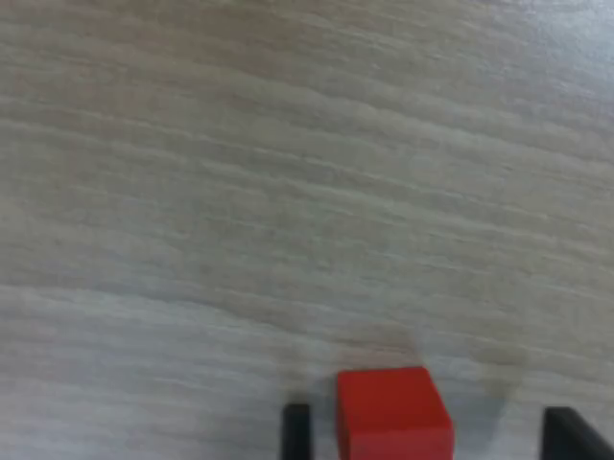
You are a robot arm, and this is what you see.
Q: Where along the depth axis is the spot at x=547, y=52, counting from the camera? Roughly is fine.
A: 14 cm.
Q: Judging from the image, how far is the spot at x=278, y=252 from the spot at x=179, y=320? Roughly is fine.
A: 3 cm.
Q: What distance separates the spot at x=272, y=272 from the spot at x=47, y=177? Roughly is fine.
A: 6 cm.
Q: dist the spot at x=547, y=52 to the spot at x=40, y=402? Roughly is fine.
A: 15 cm.
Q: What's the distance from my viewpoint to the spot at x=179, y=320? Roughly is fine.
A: 15 cm.
